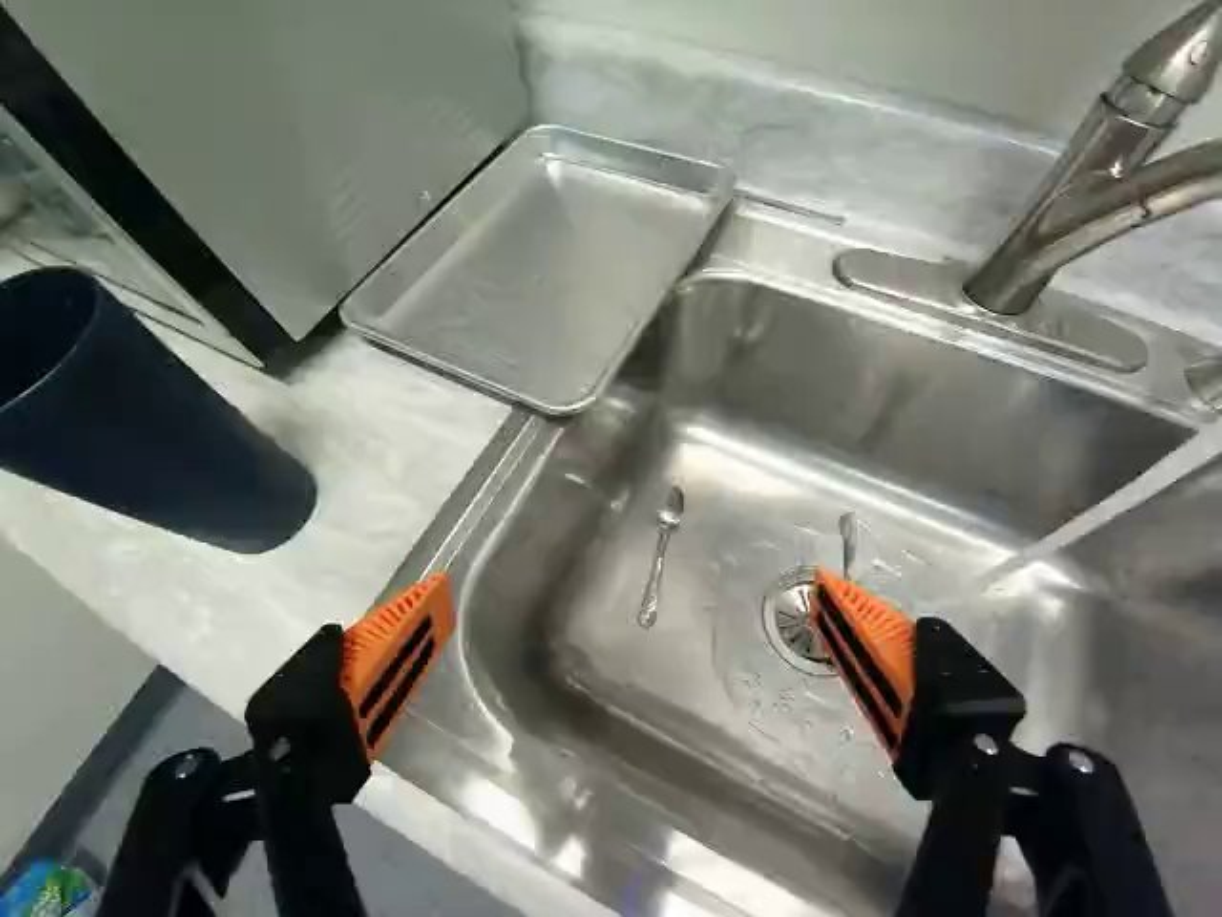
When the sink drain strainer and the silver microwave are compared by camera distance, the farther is the sink drain strainer.
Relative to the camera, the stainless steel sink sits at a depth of 17.9 inches.
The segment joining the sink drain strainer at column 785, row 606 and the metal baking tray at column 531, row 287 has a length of 16.4 inches.
